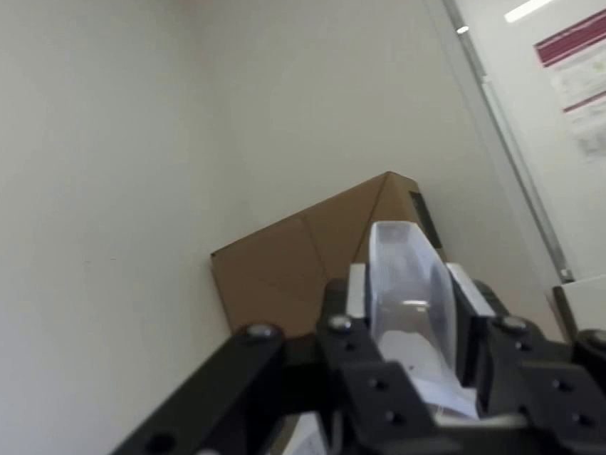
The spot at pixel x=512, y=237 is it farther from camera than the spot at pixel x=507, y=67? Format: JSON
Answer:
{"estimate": false}
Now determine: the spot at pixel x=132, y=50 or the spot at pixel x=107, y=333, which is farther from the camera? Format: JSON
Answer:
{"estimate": "spot at pixel x=132, y=50"}
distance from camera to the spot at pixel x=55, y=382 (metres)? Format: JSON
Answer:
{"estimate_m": 0.70}
